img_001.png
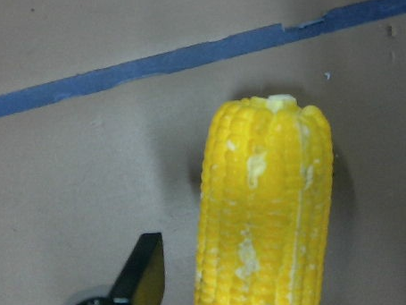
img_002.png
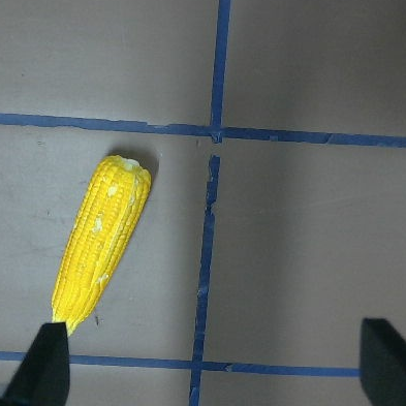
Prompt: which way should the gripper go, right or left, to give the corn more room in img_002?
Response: right

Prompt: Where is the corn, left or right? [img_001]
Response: right

